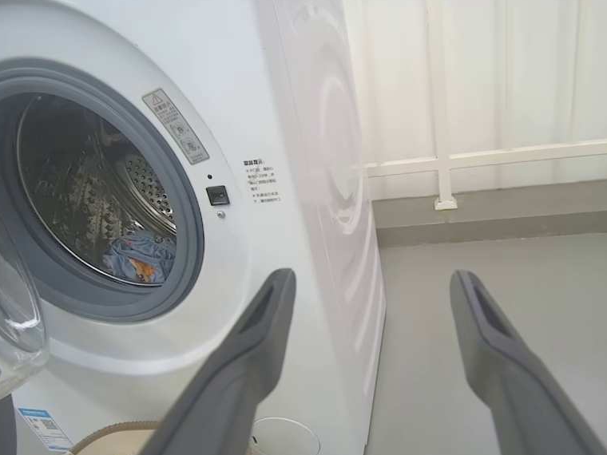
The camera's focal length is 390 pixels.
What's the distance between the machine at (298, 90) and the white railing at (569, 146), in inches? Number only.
44.4
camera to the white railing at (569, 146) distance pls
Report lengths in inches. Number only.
45.9
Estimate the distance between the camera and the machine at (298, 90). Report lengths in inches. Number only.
17.3
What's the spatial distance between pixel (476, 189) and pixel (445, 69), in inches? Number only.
17.4
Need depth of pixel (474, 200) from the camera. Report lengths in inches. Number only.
52.7
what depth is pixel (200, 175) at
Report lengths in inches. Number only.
18.1
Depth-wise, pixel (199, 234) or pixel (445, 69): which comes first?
pixel (199, 234)
